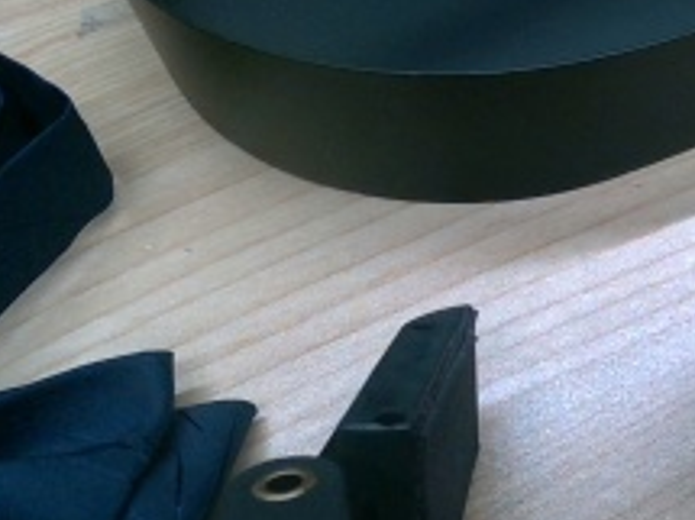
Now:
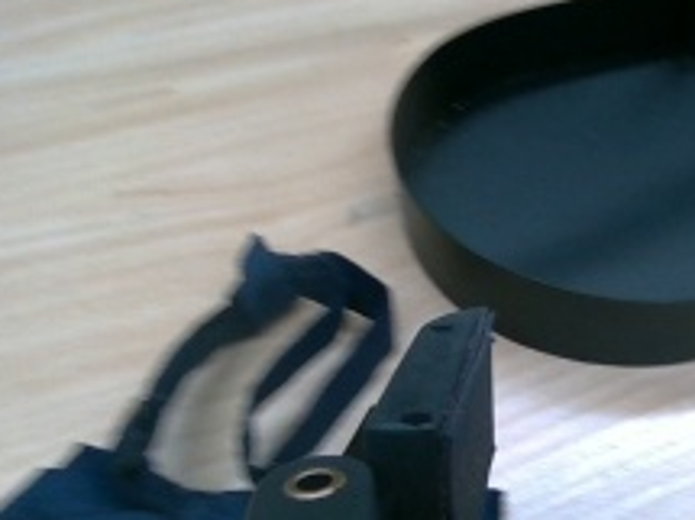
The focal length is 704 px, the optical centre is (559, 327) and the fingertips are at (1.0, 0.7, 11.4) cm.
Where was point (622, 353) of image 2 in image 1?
[477, 185]
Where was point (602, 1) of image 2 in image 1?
out of view
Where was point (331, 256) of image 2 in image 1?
out of view
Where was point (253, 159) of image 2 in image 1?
out of view
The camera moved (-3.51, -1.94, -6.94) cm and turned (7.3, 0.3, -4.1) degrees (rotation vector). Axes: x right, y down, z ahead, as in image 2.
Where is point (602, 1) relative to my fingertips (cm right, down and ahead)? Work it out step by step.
Same point in image 1: out of view, so can't triangulate
Estimated depth ≈ 27.6 cm
Right of the camera = (x - centre x) * depth / focal length = (602 - 559) * 27.6 / 704 = 1.7 cm
Down from the camera = (y - centre y) * depth / focal length = (1 - 327) * 27.6 / 704 = -12.8 cm
Offset = (right, down, depth) - fingertips = (1.7, -12.8, 27.6) - (1.0, 0.7, 11.4) = (0.7, -13.5, 16.2) cm
Is that point where the fingertips would close? no
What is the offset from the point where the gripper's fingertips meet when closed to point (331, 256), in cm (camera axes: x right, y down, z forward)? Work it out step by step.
Same point in image 1: out of view, so can't triangulate
Estimated depth ≈ 19.6 cm
Right of the camera = (x - centre x) * depth / focal length = (331 - 559) * 19.6 / 704 = -6.3 cm
Down from the camera = (y - centre y) * depth / focal length = (256 - 327) * 19.6 / 704 = -2.0 cm
Offset = (right, down, depth) - fingertips = (-6.3, -2.0, 19.6) - (1.0, 0.7, 11.4) = (-7.3, -2.7, 8.2) cm
Is that point where the fingertips would close? no
